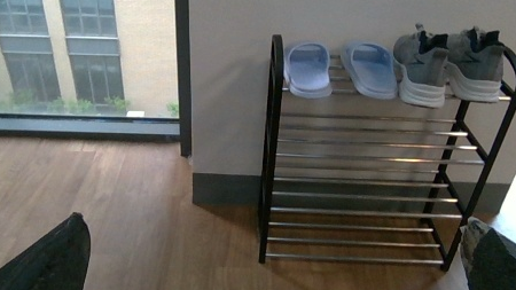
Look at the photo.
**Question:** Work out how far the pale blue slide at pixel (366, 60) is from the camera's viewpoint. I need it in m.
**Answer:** ~0.980 m

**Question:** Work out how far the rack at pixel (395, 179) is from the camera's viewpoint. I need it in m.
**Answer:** ~1.258 m

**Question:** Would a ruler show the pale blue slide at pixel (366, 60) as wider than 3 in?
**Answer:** Yep

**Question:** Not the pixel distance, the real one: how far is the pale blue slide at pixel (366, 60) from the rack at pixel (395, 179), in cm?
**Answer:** ~42.9 cm

